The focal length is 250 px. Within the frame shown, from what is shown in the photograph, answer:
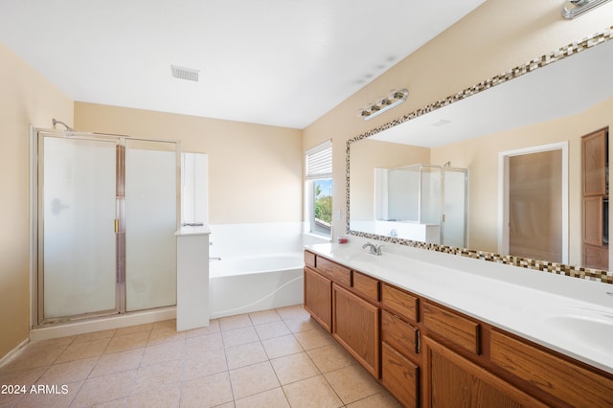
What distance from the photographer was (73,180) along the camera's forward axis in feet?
8.45

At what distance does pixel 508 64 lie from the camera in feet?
4.73

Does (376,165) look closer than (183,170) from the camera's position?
Yes

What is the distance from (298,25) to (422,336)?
2.16m

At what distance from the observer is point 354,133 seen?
114 inches

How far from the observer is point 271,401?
163cm

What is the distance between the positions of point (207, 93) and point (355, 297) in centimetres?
272

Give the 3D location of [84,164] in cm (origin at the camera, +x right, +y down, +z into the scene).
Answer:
(-228, -41, 260)

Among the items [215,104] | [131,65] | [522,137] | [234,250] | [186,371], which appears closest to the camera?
[522,137]

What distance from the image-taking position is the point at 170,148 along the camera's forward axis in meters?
2.87

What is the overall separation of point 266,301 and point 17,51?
3262 millimetres

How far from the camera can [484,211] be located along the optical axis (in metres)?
1.57

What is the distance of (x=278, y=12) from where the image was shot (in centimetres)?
171

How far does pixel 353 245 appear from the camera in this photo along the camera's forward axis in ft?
9.18

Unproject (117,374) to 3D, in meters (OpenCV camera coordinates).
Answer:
(-1.42, 1.28, 1.89)

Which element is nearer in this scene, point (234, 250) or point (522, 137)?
point (522, 137)

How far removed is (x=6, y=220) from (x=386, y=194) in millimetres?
3266

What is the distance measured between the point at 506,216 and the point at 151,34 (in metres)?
2.75

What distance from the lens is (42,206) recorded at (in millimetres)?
2465

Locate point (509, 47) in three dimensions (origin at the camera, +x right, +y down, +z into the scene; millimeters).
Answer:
(1153, -891, 1438)

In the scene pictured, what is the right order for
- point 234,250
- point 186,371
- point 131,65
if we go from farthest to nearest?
point 234,250 → point 131,65 → point 186,371

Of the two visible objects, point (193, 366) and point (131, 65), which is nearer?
point (193, 366)

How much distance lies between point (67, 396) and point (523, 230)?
9.90 feet
